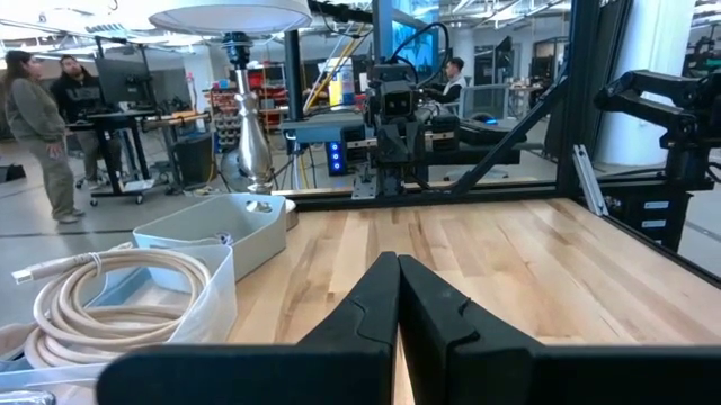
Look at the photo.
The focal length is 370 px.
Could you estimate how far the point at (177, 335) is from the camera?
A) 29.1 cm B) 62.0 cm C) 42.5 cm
A)

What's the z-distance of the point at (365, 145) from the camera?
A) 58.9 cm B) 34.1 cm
A)

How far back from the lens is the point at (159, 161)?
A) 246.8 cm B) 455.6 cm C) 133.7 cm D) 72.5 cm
B)

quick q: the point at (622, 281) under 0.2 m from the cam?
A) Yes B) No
B)

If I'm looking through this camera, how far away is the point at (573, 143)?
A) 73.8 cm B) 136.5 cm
A)

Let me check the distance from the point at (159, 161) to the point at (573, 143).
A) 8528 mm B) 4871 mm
B)

